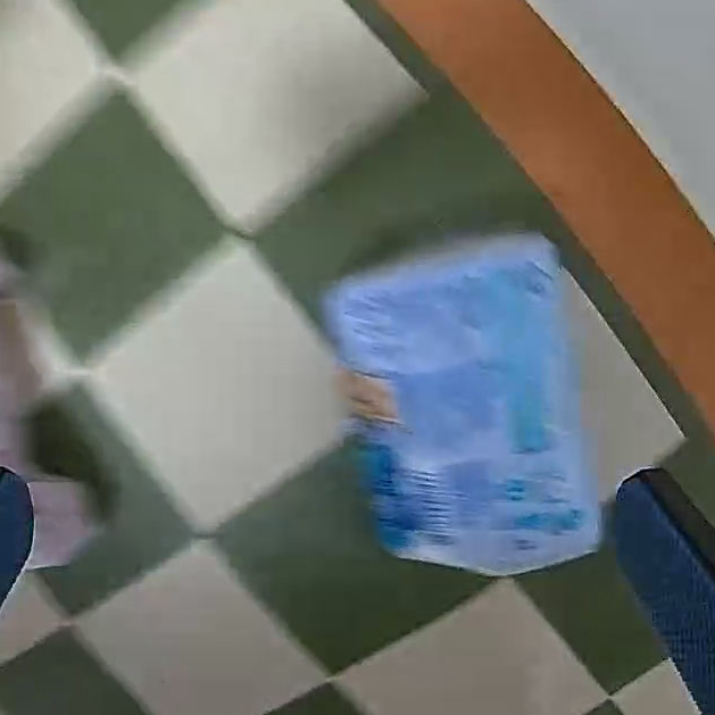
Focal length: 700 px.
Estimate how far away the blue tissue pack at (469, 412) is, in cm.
19.2
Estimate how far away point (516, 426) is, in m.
0.176
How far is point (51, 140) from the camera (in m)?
0.230
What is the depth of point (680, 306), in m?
0.200
